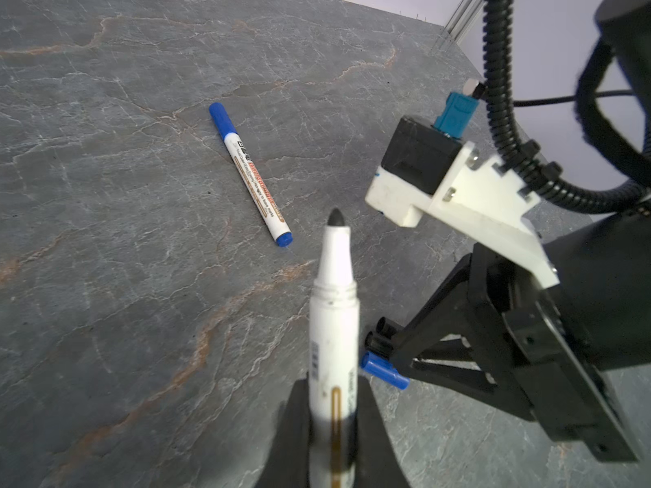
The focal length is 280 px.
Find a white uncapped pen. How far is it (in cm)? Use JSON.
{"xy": [334, 303], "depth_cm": 6.8}
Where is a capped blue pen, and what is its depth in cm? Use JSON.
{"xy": [250, 173], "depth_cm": 22.5}
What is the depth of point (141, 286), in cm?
17.3
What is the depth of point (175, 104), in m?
0.24
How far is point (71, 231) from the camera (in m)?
0.17
